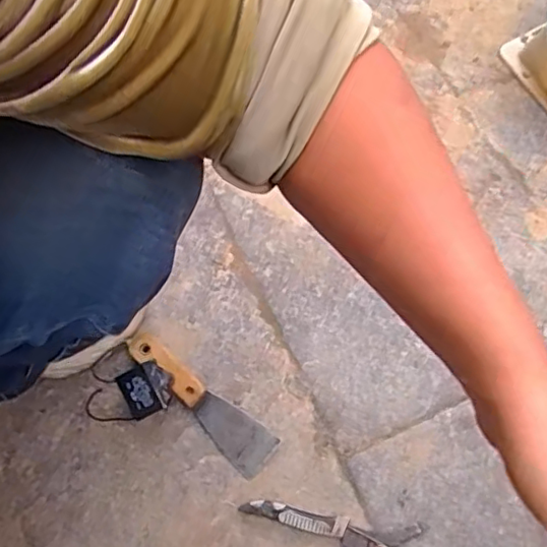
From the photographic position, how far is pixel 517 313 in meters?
0.27

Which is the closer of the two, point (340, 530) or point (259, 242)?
point (340, 530)

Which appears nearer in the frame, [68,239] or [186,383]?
[68,239]

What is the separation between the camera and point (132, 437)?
1.954 ft

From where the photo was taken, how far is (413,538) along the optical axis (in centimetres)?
52.7

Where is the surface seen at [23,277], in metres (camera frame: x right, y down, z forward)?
(-0.119, 0.002, 0.300)

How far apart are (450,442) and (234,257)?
290mm

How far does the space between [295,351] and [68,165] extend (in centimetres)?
37.2

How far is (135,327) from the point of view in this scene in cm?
63.5

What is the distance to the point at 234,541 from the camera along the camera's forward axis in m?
0.55

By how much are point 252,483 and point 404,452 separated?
146 mm

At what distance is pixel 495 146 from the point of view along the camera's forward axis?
0.68 meters

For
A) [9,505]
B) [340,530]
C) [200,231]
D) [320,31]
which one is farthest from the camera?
[200,231]

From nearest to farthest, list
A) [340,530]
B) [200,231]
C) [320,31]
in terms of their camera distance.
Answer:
[320,31]
[340,530]
[200,231]

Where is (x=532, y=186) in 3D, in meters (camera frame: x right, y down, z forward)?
(0.280, -0.093, 0.661)

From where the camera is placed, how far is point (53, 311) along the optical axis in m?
0.32

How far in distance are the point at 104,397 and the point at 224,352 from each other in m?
0.13

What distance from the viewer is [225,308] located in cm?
63.8

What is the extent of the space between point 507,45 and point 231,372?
0.50 m

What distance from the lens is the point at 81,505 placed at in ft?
1.89

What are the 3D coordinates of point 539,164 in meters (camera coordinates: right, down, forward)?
(0.291, -0.119, 0.670)

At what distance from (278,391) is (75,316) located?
12.11 inches

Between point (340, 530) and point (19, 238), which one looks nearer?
point (19, 238)
